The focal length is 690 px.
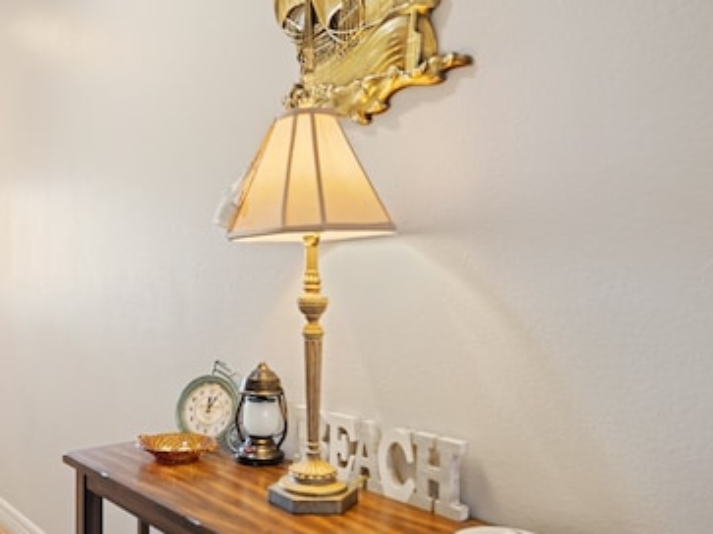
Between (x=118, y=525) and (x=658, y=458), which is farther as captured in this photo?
(x=118, y=525)

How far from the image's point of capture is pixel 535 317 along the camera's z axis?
1.17 metres

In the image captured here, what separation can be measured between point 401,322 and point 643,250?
46cm

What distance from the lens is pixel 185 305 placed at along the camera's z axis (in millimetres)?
1912

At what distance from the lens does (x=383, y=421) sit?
1.39 meters

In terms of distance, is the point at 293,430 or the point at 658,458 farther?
the point at 293,430

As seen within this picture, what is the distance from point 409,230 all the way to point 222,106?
2.38 ft

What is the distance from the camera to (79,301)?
7.91ft

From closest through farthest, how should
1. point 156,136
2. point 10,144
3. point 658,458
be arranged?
point 658,458, point 156,136, point 10,144

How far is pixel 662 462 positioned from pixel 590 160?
1.48 ft

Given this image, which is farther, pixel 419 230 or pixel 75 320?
pixel 75 320

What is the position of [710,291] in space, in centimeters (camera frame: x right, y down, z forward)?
(46, 3, 100)

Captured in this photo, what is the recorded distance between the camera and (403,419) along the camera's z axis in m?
1.35

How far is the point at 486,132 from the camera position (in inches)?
48.9

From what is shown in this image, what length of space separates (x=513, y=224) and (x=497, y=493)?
0.46 m

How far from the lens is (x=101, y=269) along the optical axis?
2290 millimetres

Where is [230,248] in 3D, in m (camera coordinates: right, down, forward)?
(-0.33, -0.05, 1.76)

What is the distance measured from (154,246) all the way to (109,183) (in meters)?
0.39

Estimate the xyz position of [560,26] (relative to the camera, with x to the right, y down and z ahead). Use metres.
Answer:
(0.31, -0.38, 1.16)

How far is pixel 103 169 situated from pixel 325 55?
1.15m

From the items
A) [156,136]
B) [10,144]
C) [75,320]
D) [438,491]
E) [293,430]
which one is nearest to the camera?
[438,491]

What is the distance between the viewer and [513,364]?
3.91 feet

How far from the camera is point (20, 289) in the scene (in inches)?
112
